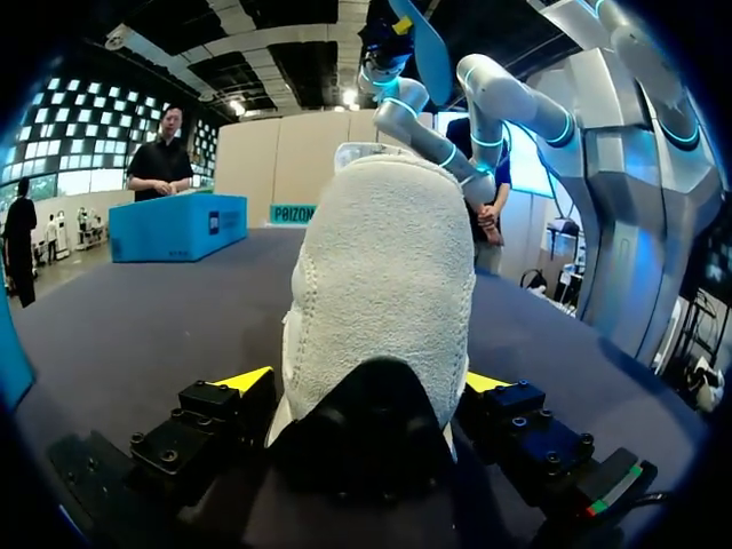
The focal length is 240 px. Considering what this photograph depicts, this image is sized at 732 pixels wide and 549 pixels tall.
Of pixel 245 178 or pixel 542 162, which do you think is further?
pixel 245 178

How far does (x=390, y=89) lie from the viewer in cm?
49.2

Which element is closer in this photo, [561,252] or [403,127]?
[403,127]

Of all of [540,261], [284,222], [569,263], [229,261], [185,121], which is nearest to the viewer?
[229,261]

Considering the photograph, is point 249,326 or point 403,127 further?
point 403,127

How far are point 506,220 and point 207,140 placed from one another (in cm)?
638.4

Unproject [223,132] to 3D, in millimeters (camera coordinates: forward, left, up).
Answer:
(2093, 1650, 1738)

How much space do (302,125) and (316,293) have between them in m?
2.65

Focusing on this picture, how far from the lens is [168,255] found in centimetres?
38.9

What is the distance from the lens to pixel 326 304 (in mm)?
65

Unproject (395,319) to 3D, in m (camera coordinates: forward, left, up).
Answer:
(0.062, -0.008, -0.010)

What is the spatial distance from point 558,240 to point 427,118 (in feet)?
6.66

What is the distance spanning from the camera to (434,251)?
0.214ft

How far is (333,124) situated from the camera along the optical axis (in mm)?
2060

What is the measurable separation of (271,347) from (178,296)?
18.0cm

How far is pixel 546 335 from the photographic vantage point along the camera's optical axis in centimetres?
21.9

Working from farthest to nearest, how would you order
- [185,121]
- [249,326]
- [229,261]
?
[185,121] → [229,261] → [249,326]

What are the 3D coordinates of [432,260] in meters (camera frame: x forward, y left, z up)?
(0.065, -0.019, 0.005)

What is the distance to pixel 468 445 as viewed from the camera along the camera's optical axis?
0.10 meters

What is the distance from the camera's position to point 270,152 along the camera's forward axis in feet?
7.15

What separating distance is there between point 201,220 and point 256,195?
218.6 centimetres

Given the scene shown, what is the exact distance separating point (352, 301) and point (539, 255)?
320.6 centimetres

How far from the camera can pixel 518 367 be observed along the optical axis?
0.17m
